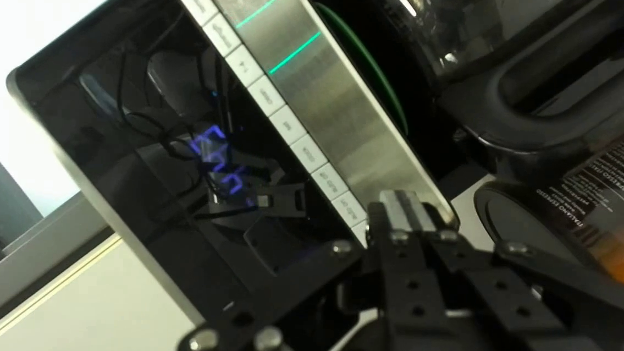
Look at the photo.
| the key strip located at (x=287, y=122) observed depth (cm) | 18.5 |
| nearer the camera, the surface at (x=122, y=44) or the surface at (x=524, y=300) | surface at (x=524, y=300) |
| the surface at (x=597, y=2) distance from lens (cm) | 20.4 |
